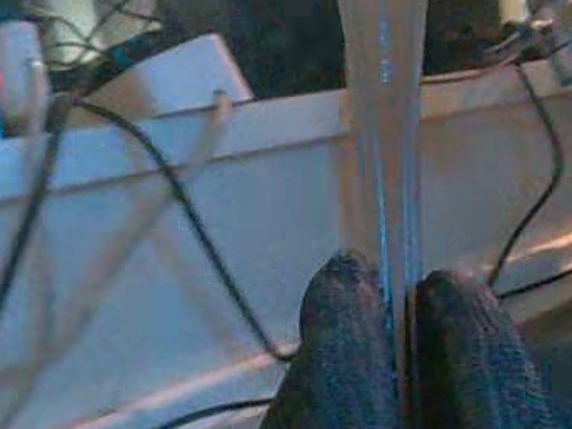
The spot at (471, 401) appears at a camera distance of 66 mm.
As the crow flies, the spot at (67, 378) to the spot at (87, 269) is 78 mm.
The spot at (406, 227) appears at a camera distance of 98 mm.
Looking through the camera, the spot at (336, 141) is about 583 mm away.
The image puts the spot at (384, 334) at a depth of 78 mm.
In the real scene, the spot at (384, 334) and the spot at (406, 227) are separated by 25 mm, point to point.
